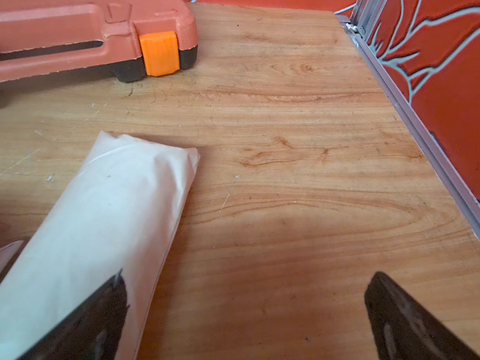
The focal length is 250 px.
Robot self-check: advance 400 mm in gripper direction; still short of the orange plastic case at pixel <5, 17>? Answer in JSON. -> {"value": false}
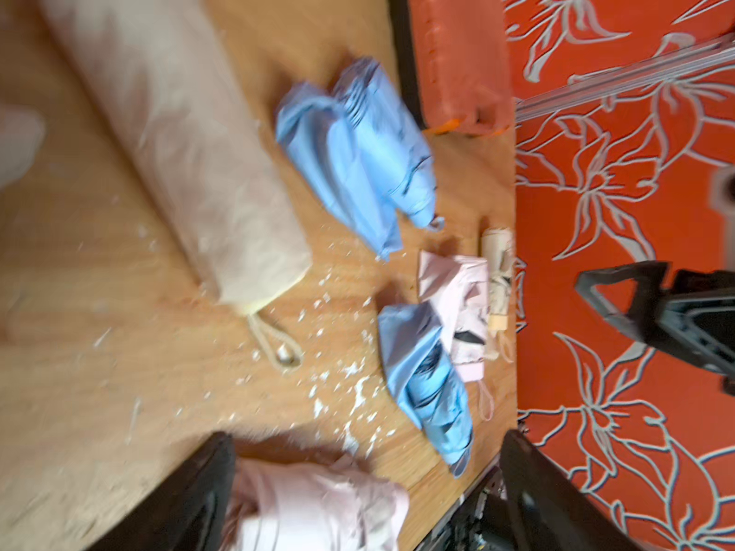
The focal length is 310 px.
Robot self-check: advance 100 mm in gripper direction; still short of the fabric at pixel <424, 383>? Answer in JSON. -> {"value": true}
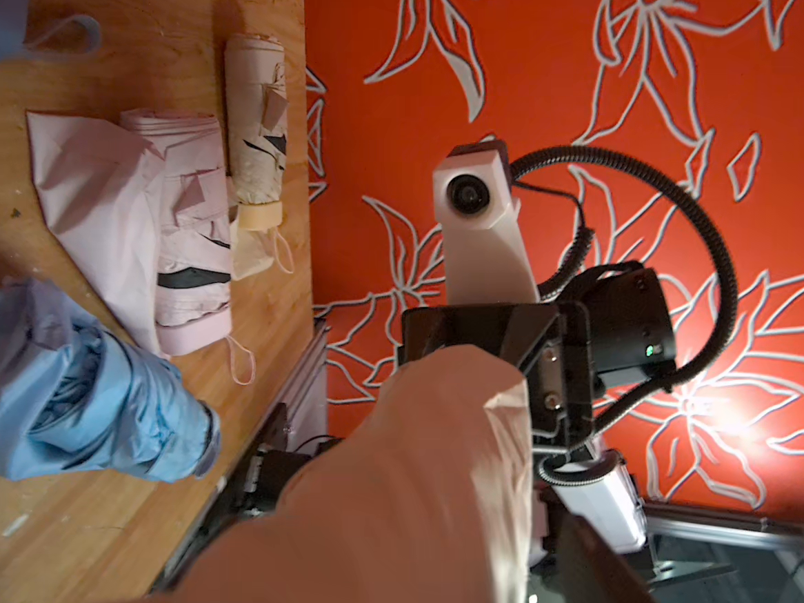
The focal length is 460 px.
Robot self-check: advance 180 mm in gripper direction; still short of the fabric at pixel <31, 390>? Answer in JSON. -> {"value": false}
